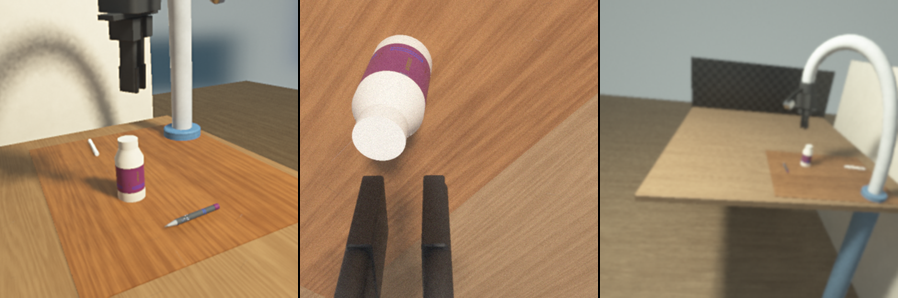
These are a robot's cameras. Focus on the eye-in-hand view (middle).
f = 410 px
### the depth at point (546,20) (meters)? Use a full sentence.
In this image, the depth of point (546,20) is roughly 0.279 meters.

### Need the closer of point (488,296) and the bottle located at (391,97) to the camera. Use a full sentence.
Of the bottle located at (391,97) and point (488,296), the one nearer the lens is the bottle located at (391,97).

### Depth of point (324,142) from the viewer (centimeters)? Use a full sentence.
Point (324,142) has a depth from the camera of 34.9 centimeters.

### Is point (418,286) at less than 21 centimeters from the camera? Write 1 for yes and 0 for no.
0

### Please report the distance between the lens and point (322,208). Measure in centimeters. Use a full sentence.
From the viewpoint of this photo, point (322,208) is 39.8 centimeters away.

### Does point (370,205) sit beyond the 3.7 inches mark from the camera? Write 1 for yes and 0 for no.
1

